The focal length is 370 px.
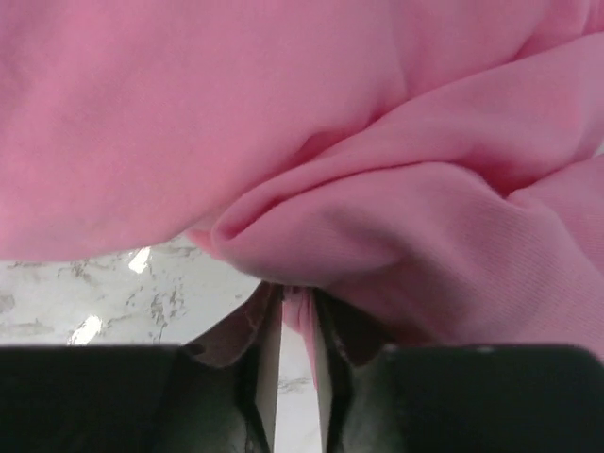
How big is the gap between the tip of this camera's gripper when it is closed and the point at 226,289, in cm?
3.0

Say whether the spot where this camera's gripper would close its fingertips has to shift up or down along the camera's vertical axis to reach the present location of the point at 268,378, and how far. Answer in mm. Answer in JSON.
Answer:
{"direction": "down", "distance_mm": 18}

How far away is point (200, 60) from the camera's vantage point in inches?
4.17

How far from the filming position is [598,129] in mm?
127

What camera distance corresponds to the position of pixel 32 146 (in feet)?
0.339

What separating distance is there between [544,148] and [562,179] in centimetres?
1.3

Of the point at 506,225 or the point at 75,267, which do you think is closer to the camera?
the point at 506,225

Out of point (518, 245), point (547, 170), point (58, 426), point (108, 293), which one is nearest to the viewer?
point (58, 426)

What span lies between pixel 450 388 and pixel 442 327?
8.2 centimetres

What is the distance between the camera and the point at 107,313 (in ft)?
0.493

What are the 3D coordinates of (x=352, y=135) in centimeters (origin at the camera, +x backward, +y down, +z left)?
(-12.4, -3.1, -1.8)

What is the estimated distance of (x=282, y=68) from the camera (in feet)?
0.361

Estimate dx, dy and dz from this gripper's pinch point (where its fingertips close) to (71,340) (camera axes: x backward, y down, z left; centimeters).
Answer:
(-0.4, 2.7, 9.4)

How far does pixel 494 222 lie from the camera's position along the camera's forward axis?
4.07 inches

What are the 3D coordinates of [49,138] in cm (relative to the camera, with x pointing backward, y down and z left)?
(-10.3, -2.5, 7.1)

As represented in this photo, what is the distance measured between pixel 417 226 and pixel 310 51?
0.198ft

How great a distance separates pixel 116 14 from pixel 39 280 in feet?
0.328

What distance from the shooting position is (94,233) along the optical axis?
0.359 feet

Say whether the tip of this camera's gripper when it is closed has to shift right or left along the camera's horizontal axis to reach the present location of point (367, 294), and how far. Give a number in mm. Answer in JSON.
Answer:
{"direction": "right", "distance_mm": 23}

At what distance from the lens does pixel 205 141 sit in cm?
10.9

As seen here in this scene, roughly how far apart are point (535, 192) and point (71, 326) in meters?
0.180

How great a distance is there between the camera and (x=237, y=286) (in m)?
0.156

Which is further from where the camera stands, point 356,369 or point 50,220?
point 50,220

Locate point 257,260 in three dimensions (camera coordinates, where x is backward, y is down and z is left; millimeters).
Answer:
(-109, 10, 13)

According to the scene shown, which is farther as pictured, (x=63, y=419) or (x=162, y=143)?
(x=162, y=143)

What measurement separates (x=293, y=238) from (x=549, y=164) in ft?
0.293

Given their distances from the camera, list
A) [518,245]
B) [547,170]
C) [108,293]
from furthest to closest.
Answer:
[108,293]
[547,170]
[518,245]
